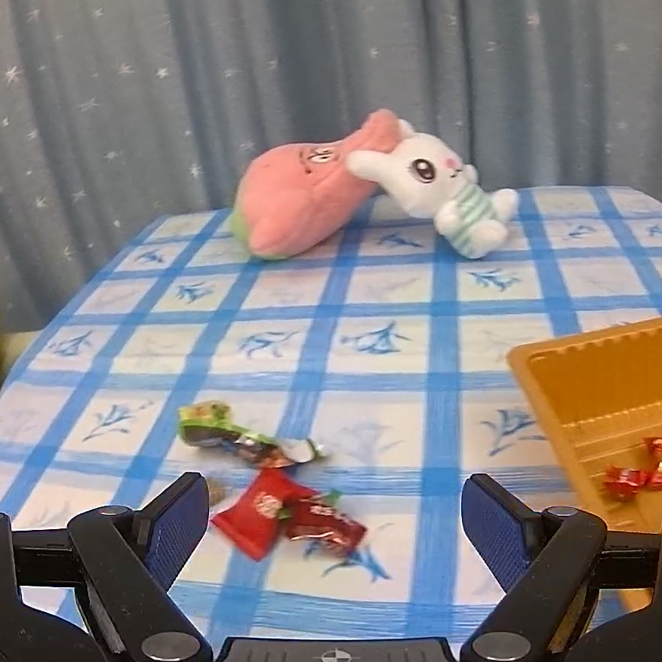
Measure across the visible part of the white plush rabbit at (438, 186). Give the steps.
Physical size ~ 15.7 cm
Edges: (391, 151), (506, 236)
Apparent size = sqrt((506 - 391)**2 + (236 - 151)**2) = 143 px
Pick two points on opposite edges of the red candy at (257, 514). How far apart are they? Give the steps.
Physical size ~ 6.0 cm
Edges: (233, 543), (289, 477)
Apparent size = sqrt((289 - 233)**2 + (543 - 477)**2) = 87 px
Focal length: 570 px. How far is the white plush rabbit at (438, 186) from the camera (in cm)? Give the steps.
Distance = focal length * physical size / apparent size = 570 * 15.7 / 143 = 62.6 cm
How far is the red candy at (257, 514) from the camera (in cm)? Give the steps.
Distance = focal length * physical size / apparent size = 570 * 6.0 / 87 = 39.3 cm
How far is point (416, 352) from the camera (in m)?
0.511
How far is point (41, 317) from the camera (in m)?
1.209
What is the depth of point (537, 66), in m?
0.685
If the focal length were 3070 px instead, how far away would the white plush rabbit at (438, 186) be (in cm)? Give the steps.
Distance = focal length * physical size / apparent size = 3070 * 15.7 / 143 = 337.1 cm
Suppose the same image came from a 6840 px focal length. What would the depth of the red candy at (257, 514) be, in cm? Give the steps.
Distance = focal length * physical size / apparent size = 6840 * 6.0 / 87 = 471.7 cm
